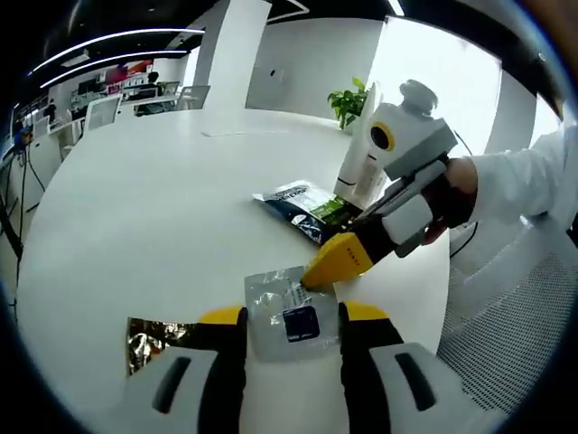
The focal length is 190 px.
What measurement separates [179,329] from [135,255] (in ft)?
0.278

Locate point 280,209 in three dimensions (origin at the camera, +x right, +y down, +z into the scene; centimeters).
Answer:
(-1.4, -1.0, 22.7)

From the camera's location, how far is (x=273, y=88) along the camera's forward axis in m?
2.815

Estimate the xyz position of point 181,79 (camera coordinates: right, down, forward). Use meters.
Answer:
(-3.081, -3.851, 3.589)

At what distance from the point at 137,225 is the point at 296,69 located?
334.7 cm

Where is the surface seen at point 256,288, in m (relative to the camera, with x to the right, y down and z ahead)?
(-0.027, 0.054, 0.135)

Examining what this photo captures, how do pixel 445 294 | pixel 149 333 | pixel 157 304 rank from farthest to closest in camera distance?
pixel 445 294 > pixel 157 304 > pixel 149 333

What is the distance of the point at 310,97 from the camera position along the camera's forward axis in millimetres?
2522

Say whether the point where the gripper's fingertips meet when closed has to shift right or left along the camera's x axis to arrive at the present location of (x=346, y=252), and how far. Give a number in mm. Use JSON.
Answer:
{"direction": "right", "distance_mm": 37}

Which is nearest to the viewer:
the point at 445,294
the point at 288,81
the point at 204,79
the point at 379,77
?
the point at 445,294

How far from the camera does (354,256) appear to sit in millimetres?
116

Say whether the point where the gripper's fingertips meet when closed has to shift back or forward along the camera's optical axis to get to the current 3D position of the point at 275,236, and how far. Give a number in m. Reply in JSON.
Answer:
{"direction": "forward", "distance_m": 0.070}

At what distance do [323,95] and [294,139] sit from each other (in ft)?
8.086

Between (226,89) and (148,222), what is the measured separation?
2.945 m

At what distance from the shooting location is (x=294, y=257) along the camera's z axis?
0.581ft

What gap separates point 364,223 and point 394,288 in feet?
0.343

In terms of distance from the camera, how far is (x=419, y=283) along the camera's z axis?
178 mm

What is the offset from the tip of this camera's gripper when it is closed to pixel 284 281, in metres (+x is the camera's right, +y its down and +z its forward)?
(-0.004, -0.002, 0.014)

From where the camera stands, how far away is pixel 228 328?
0.078 m

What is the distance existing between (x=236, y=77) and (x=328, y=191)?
2956mm

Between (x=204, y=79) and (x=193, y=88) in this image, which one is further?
(x=204, y=79)

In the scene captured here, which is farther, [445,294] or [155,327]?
[445,294]

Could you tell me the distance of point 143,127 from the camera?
0.446 m

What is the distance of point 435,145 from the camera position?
109mm

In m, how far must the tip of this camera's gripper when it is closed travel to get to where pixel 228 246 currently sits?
0.075

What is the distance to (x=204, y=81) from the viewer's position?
202.6 cm

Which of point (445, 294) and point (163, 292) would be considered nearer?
point (163, 292)
